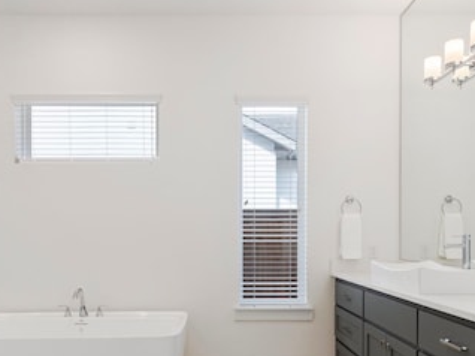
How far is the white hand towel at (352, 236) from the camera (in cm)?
342.4
